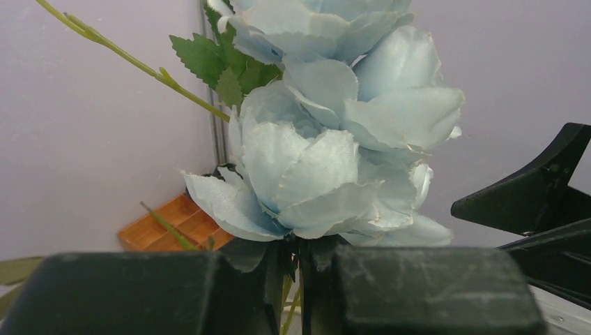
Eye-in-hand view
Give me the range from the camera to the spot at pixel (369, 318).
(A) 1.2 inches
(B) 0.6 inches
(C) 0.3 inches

(A)

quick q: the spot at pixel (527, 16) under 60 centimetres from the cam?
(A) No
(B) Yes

(B)

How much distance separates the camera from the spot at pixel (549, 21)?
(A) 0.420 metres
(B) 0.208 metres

(A)

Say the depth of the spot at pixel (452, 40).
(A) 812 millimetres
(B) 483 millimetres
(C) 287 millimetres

(B)

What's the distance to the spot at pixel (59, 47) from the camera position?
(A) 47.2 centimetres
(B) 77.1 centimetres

(A)

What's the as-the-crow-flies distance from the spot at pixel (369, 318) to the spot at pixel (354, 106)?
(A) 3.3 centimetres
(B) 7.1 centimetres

(B)

